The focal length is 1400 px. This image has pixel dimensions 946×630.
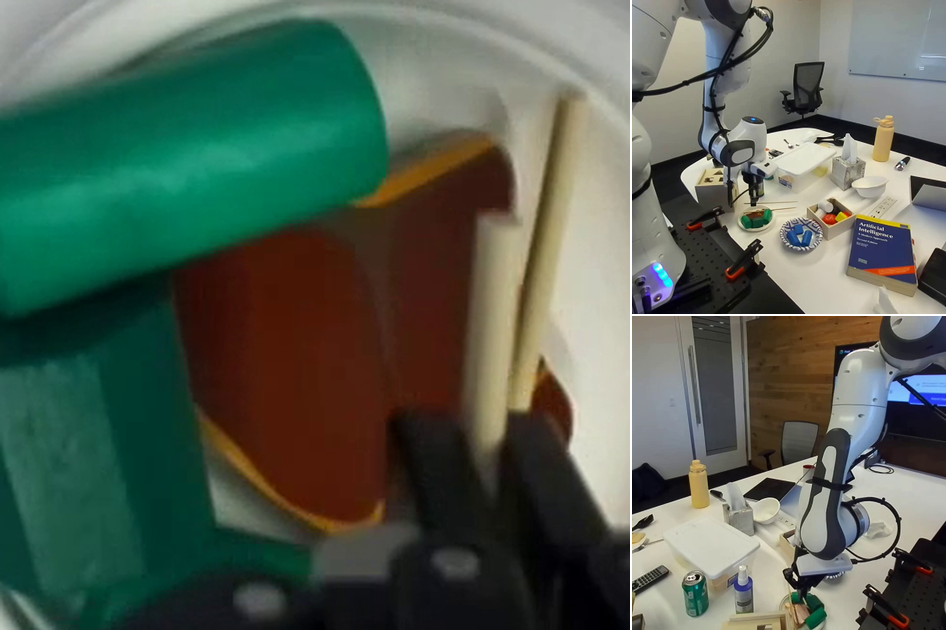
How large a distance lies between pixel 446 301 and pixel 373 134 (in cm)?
2.7

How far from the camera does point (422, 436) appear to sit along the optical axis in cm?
16.1

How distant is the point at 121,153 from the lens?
19.6 cm

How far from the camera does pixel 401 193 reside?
0.729 feet

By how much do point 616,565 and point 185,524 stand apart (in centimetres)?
8.6

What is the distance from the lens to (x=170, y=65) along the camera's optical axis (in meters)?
0.21

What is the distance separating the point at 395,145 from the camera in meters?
0.24

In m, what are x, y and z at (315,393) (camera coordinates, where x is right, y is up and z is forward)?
(0.000, -0.012, 0.212)

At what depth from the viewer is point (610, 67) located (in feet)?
0.80

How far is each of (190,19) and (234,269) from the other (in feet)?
0.14

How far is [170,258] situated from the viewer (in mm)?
205

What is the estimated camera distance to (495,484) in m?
0.15

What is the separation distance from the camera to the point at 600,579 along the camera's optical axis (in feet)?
0.42

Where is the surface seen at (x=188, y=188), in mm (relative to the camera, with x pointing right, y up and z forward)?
(-18, 18, 199)

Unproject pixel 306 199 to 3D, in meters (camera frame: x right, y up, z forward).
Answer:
(-0.002, 0.017, 0.210)
